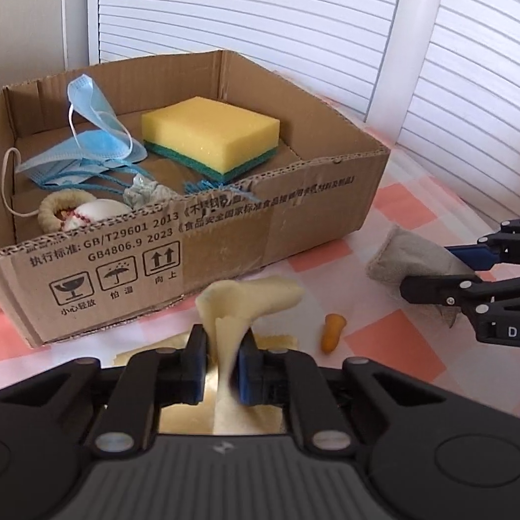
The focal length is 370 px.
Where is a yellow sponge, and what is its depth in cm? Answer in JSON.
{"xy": [220, 140], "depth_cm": 25.5}
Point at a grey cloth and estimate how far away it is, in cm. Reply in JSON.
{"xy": [404, 254], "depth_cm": 21.6}
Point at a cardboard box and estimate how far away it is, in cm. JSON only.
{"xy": [60, 285], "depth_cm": 16.2}
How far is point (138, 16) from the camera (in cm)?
67.1
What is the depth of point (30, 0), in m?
0.638
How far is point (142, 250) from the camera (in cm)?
17.4
